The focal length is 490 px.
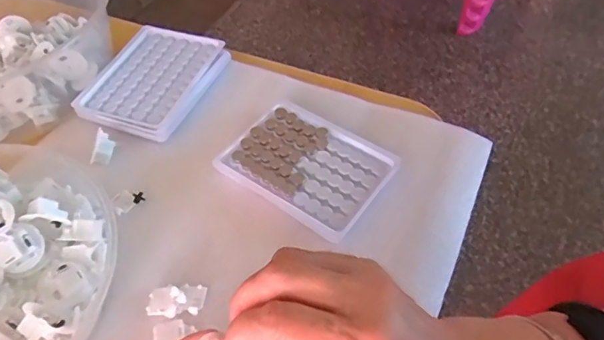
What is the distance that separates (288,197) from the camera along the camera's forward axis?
0.385 metres

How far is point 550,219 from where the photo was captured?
1.233 meters

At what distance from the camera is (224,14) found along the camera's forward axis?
1.789 meters

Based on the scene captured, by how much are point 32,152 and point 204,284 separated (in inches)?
6.85

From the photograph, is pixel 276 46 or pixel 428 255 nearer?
pixel 428 255

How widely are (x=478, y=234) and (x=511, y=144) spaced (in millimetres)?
330

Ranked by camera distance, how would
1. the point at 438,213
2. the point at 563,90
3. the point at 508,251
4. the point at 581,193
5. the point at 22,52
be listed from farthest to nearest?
the point at 563,90 → the point at 581,193 → the point at 508,251 → the point at 22,52 → the point at 438,213

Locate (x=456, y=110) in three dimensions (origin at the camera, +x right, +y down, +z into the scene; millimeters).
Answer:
(464, -179, 1459)

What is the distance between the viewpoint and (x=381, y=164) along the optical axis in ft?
1.333

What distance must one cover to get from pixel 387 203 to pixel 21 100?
0.340 m

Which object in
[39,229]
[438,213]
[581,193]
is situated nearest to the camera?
[39,229]

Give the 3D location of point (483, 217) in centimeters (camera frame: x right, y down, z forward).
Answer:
(45.5, 12.0, 122.1)

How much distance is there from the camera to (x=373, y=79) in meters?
1.592

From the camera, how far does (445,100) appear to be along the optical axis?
4.909ft

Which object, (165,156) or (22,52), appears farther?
(22,52)

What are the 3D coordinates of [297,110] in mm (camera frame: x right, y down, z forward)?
(-4, -54, 445)

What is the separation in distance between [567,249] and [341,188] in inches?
39.42

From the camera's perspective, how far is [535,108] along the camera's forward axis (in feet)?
4.885

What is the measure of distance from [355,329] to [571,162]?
1.364m

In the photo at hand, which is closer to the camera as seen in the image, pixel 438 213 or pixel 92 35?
pixel 438 213

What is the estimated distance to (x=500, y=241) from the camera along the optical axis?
1.176 meters

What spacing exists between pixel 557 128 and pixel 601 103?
0.779ft

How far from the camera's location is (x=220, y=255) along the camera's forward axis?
36.6cm
